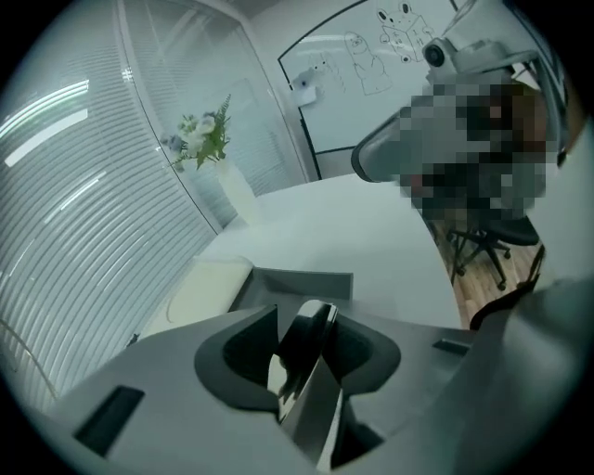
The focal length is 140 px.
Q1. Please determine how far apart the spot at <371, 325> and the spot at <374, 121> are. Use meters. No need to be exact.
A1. approx 1.08 meters

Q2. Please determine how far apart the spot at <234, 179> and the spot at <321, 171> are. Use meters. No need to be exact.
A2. approx 1.14 meters

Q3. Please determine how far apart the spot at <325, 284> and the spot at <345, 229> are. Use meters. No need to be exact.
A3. approx 0.16 meters

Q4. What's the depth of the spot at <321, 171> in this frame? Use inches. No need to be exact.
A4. That's 51 inches.

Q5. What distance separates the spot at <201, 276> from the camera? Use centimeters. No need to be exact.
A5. Around 18 centimeters.

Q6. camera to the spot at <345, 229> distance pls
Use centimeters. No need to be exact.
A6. 27 centimeters or so.

